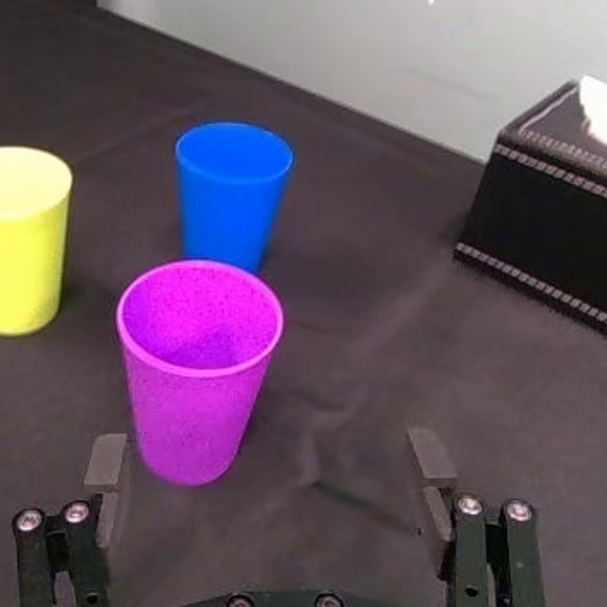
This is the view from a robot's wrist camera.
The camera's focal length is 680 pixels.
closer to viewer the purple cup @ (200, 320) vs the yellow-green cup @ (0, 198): The purple cup
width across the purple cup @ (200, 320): 0.055m
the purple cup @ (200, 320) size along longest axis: 0.090m
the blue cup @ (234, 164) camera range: 0.406m
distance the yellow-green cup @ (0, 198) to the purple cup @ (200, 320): 0.132m
